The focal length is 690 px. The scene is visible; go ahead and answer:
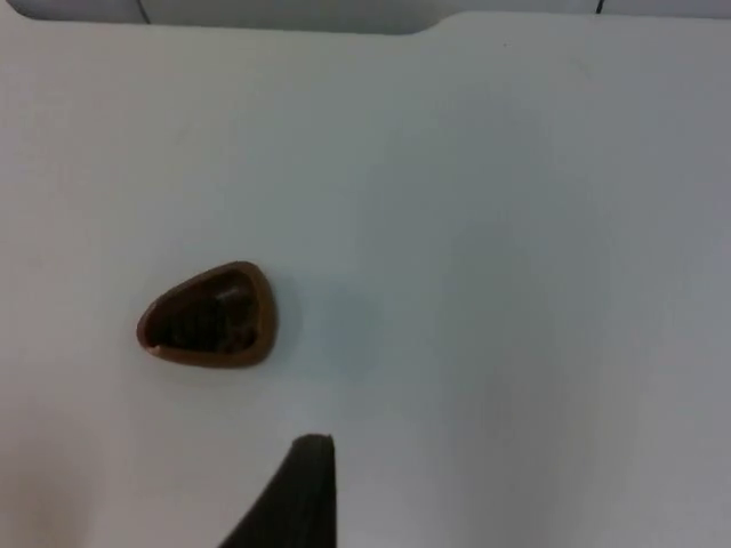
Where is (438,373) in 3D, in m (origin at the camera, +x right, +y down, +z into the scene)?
(0.050, 0.055, 0.474)

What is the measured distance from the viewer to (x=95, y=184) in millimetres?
556

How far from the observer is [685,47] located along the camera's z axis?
22.14 inches

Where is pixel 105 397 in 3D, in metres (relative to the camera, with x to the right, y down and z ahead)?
(-0.180, 0.072, 0.487)

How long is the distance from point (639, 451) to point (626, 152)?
0.225 metres

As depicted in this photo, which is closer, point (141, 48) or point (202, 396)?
point (202, 396)

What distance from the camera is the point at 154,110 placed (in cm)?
57.9

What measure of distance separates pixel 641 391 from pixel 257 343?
255 mm

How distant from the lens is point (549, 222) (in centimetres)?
51.2

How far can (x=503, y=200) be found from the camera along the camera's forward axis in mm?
522

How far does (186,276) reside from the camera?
1.698ft

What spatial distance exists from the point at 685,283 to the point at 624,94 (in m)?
0.164

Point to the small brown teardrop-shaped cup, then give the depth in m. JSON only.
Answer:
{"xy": [209, 316], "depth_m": 0.486}

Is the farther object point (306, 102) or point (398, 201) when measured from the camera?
point (306, 102)

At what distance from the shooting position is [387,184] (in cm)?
53.5

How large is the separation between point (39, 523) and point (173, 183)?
0.859 ft

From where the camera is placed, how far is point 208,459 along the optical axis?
18.31 inches

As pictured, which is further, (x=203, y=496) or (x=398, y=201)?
(x=398, y=201)
